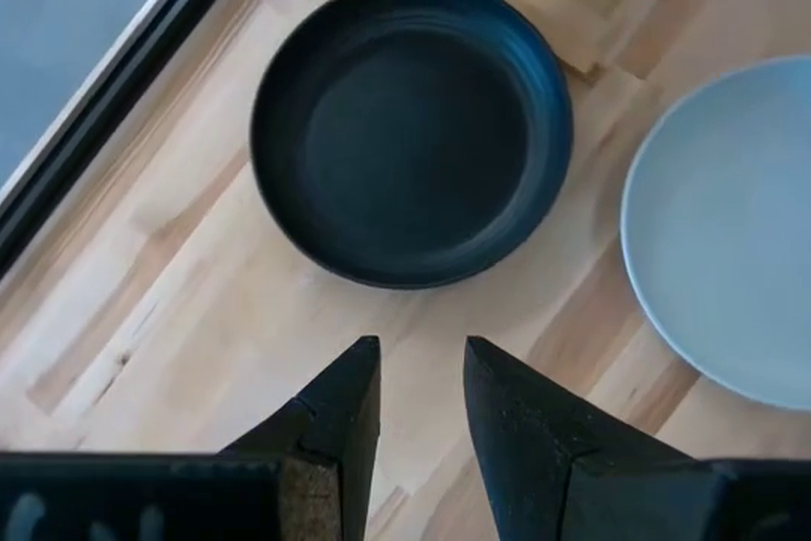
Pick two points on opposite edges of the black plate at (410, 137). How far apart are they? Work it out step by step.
Actual size ≈ 19.5 cm
Edges: (251, 145), (571, 145)
Apparent size = 571 - 251 = 320 px
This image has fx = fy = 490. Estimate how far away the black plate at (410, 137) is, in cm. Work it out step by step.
Distance = focal length × actual size / apparent size = 490 × 19.5 / 320 = 29.9 cm
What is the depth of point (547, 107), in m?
0.30
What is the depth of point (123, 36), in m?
0.34
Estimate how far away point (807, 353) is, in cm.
27.8
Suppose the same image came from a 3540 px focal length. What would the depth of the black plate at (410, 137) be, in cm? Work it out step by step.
Distance = focal length × actual size / apparent size = 3540 × 19.5 / 320 = 215.7 cm
